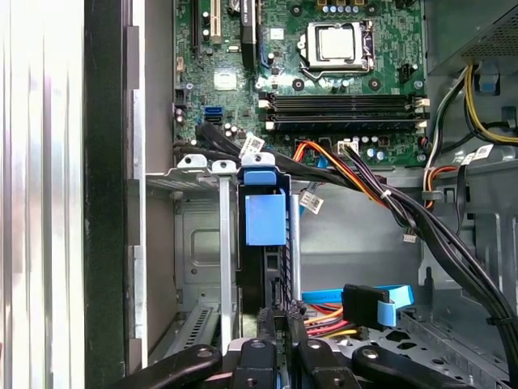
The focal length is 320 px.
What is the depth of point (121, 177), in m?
0.148
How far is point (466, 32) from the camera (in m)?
0.264
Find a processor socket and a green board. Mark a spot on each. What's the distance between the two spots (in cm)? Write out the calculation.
Processor socket: at (332, 48), depth ≈ 30.8 cm
Green board: at (216, 72), depth ≈ 30.9 cm
Offset in the image plane ≈ 11.5 cm
Depth offset = 30.9 − 30.8 = 0.1 cm
Total distance = √(offset in the image plane² + depth offset²) = √(11.5² + 0.1²) = 11.5 cm
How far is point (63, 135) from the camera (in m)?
0.322
